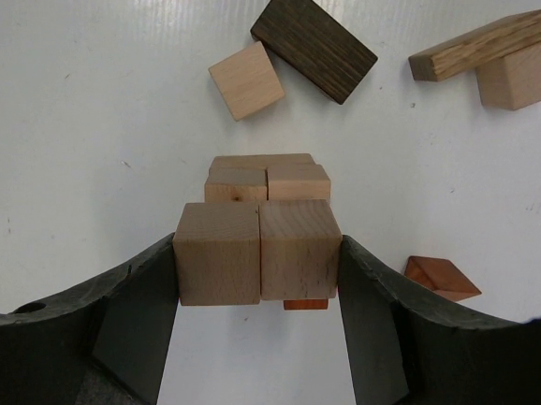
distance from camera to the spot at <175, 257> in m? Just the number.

0.132

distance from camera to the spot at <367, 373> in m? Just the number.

0.098

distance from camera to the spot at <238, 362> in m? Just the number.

0.284

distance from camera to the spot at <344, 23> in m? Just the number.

0.204

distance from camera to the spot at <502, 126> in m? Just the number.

0.226

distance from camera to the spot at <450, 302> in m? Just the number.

0.081

